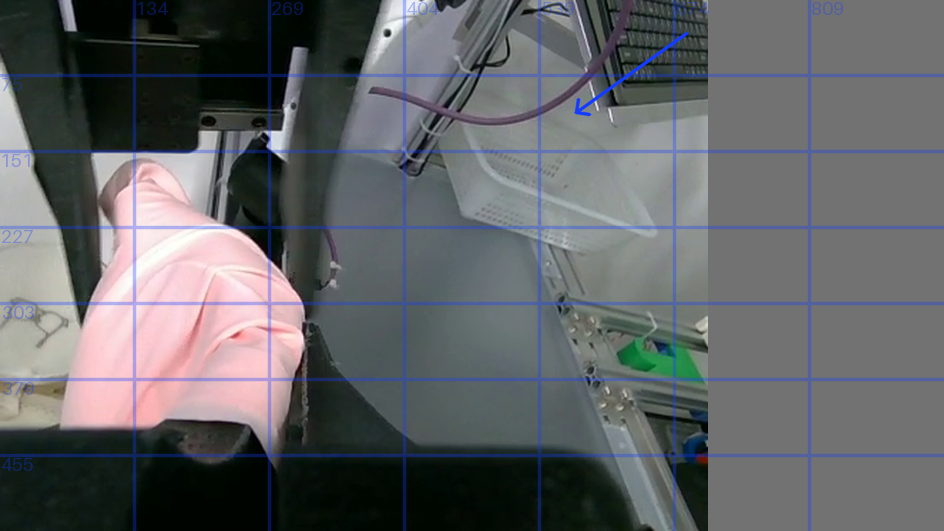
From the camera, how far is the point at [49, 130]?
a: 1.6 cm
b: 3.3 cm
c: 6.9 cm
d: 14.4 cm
d
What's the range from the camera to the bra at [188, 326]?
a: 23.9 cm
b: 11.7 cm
b
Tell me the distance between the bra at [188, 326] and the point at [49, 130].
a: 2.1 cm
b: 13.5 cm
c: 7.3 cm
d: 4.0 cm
c
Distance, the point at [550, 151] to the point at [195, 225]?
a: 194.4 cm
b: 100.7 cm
b
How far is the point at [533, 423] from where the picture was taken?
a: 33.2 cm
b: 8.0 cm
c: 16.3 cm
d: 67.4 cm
d
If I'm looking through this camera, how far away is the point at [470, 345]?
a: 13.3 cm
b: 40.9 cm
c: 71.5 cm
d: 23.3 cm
c
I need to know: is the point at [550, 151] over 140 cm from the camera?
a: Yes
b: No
b
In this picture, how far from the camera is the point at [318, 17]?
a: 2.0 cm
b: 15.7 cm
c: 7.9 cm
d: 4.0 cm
b
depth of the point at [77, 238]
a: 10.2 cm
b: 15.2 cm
b
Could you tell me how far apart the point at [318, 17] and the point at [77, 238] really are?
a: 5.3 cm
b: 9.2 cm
b
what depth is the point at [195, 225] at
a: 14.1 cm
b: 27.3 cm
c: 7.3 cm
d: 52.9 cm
a
